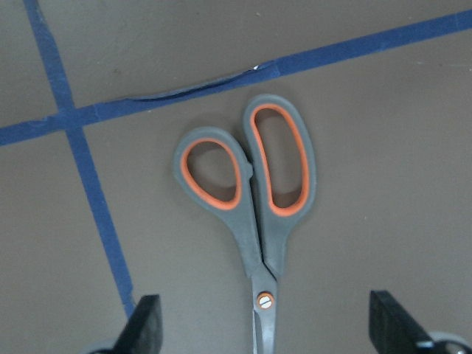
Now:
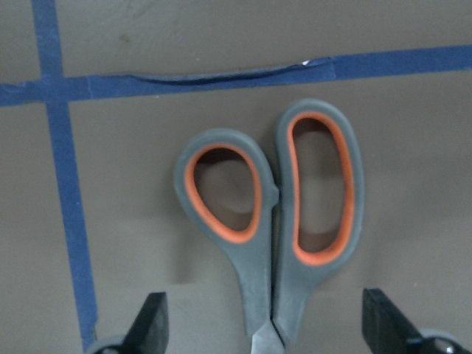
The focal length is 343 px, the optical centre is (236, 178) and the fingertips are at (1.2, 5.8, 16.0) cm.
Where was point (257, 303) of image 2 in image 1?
[251, 251]
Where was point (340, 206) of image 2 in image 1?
[299, 170]
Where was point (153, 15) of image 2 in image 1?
[135, 50]
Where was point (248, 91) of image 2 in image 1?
[217, 95]
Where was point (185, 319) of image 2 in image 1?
[199, 275]
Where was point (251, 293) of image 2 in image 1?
[244, 245]
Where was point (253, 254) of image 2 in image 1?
[241, 215]
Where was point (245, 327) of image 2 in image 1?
[245, 271]
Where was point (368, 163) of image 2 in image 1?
[314, 134]
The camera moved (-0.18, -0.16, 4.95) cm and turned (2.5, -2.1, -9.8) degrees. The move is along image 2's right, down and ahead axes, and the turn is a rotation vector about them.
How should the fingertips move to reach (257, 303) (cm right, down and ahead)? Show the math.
In image 1: (251, 251)
Lens distortion: small
Without the rotation = (251, 251) rotated by (-2.5, 2.1, 9.8) degrees = (250, 269)
Parallax in y = 269 − 303 = -34 px
Pixels from centre = 269 − 178 = 91 px
Depth = (focal length × move down − pixels from centre × move ahead) ÷ parallax = (343 × (-0.16) − 91 × 4.95) ÷ (-34) = (-54.88 − 450.45) ÷ (-34) = -505.33 ÷ (-34) = 14.9 cm
Right of the camera = (x − centre x) × depth ÷ focal length = (257 − 236) × 14.9 ÷ 343 = 0.9 cm
Down from the camera = (y − centre y) × depth ÷ focal length = (303 − 178) × 14.9 ÷ 343 = 5.4 cm
From the fingertips = (right, down, depth) − fingertips = (0.9, 5.4, 14.9) − (1.2, 5.8, 16.0) = (-0.3, -0.4, -1.1) cm
Would the fingertips close on that exact spot? yes
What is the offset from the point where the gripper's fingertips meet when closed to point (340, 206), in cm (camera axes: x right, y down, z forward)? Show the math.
In image 1: (299, 170)
Lens distortion: small
Without the rotation = (299, 170) rotated by (-2.5, 2.1, 9.8) degrees = (311, 197)
Parallax in x = 311 − 340 = -29 px
Pixels from centre = 311 − 236 = 75 px
Depth = (focal length × move right − pixels from centre × move ahead) ÷ parallax = (343 × (-0.18) − 75 × 4.95) ÷ (-29) = (-61.74 − 371.25) ÷ (-29) = -432.99 ÷ (-29) = 14.9 cm
Right of the camera = (x − centre x) × depth ÷ focal length = (340 − 236) × 14.9 ÷ 343 = 4.5 cm
Down from the camera = (y − centre y) × depth ÷ focal length = (206 − 178) × 14.9 ÷ 343 = 1.2 cm
From the fingertips = (right, down, depth) − fingertips = (4.5, 1.2, 14.9) − (1.2, 5.8, 16.0) = (3.3, -4.6, -1.1) cm
Would the fingertips close on that exact spot? no
